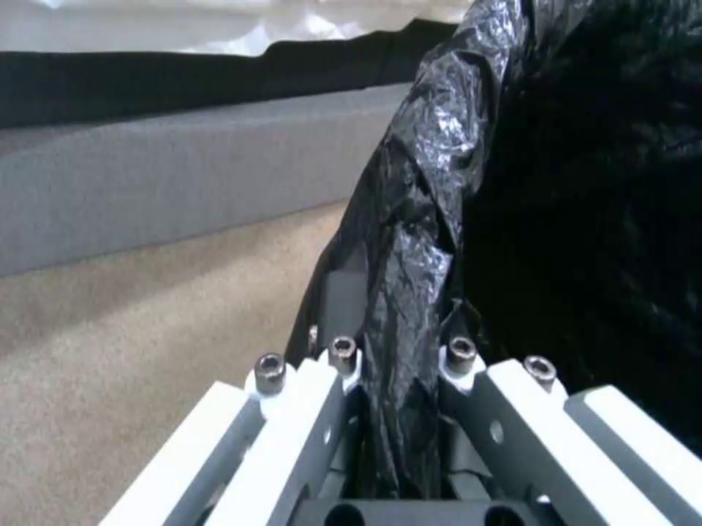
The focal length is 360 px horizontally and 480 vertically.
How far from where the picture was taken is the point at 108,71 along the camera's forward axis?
1.078ft

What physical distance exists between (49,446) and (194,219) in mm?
255

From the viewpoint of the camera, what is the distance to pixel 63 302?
432mm

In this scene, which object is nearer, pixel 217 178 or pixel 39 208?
pixel 39 208

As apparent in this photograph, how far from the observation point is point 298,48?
459mm

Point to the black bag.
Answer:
(417,240)

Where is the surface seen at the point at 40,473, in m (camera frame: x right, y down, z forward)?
(-0.304, 0.153, 0.340)

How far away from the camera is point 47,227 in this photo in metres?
0.38

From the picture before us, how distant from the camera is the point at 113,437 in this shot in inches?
14.88

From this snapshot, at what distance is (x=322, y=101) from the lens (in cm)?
55.0

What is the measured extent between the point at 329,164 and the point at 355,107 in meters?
0.09

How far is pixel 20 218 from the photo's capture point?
352 millimetres

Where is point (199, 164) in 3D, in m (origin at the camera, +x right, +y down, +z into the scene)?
(-0.193, -0.095, 0.445)

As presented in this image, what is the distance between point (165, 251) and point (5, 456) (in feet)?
0.81

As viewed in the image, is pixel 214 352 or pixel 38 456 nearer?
pixel 38 456

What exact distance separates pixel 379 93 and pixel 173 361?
0.48 m

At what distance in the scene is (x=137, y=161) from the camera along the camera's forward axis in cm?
39.3

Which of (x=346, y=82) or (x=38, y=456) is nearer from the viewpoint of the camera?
(x=38, y=456)
